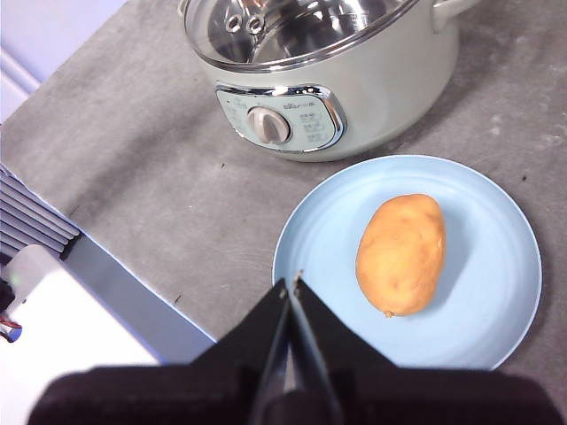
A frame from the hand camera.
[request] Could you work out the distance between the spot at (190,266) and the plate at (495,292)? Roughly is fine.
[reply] 11 inches.
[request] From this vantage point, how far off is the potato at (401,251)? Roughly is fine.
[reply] 11 inches.
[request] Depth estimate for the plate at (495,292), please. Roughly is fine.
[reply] 12 inches.
